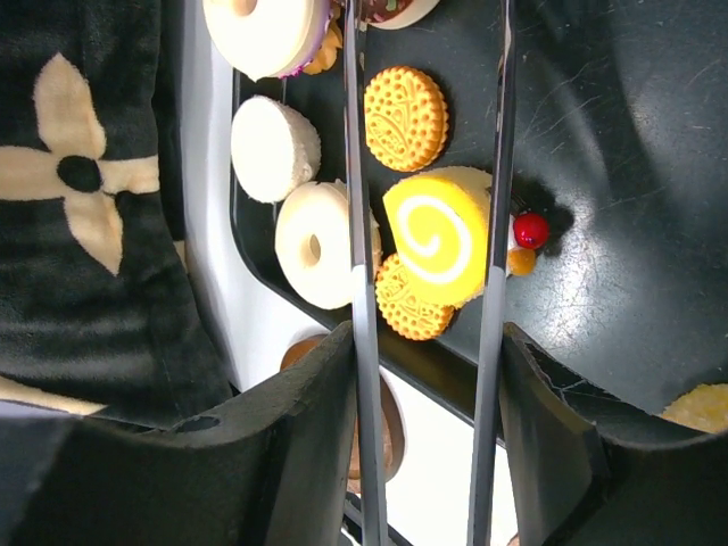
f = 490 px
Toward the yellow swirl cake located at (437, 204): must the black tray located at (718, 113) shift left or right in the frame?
left

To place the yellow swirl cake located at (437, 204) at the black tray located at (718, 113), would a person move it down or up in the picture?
up

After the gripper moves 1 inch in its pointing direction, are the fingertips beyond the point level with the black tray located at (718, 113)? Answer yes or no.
no

